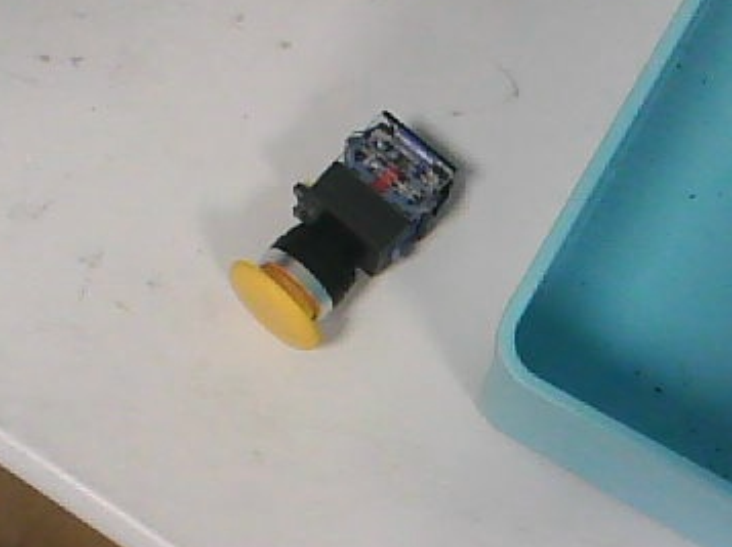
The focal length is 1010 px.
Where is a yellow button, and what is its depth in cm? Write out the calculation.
Pixel: (277, 304)
Opposite edges: (237, 263), (317, 342)
Size in pixels = sqrt((317 - 237)**2 + (342 - 263)**2) = 112 px
Physical size ~ 3.5 cm
Depth = focal length * physical size / size in pixels = 1010 * 3.5 / 112 = 31.6 cm
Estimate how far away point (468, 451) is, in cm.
33.8
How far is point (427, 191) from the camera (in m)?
0.324
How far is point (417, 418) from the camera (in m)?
0.340
